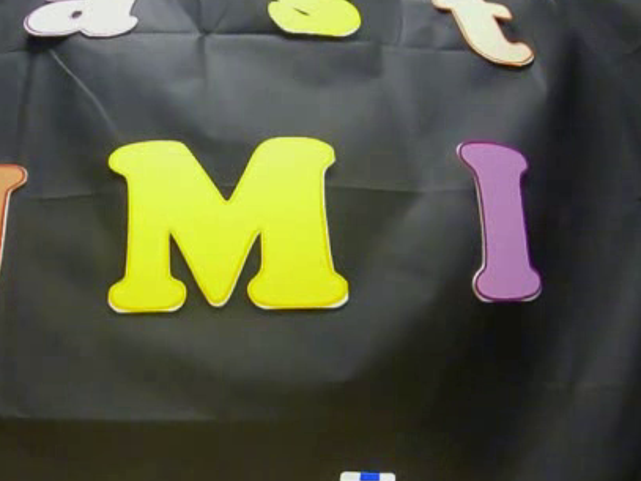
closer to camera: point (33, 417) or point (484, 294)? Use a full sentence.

Weighing point (33, 417) against point (484, 294) for camera distance, the nearer is point (33, 417).

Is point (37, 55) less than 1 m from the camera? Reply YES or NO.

YES

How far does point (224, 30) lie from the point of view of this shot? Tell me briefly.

The camera sees point (224, 30) at a depth of 0.710 m.

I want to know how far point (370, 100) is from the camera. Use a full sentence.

The distance from the camera to point (370, 100) comes out to 0.764 m.

